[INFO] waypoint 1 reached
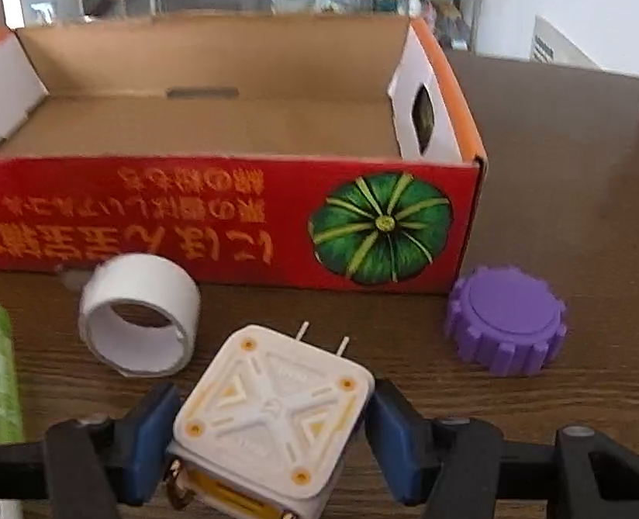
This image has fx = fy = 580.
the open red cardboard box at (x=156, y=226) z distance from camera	24.2 cm
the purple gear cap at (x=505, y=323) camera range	22.9 cm
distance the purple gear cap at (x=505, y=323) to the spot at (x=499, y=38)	165.7 cm
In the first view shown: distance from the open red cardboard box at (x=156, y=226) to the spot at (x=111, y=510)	18.7 cm
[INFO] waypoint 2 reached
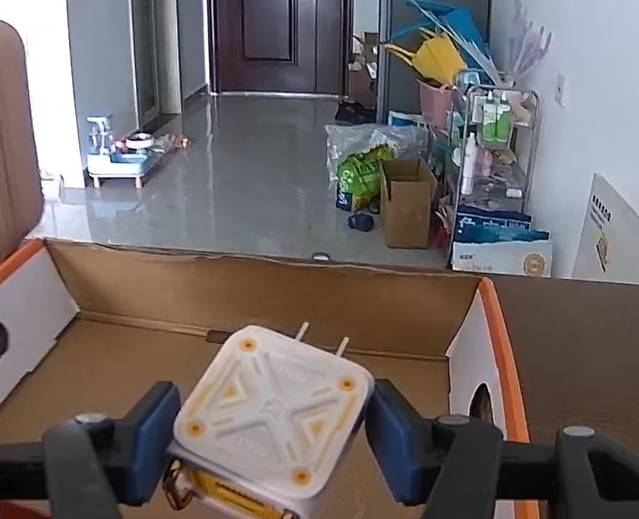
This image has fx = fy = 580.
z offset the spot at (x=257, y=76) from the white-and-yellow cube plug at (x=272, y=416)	446.4 cm
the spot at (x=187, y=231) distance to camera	241.7 cm
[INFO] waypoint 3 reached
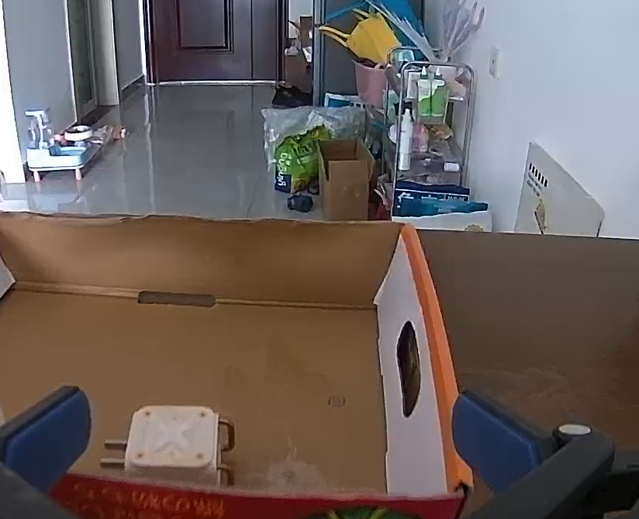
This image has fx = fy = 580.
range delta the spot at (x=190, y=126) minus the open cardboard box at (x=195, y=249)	313.6 cm
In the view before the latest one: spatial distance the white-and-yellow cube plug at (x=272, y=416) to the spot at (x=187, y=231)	236.4 cm
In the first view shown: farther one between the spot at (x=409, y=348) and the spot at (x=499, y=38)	the spot at (x=499, y=38)
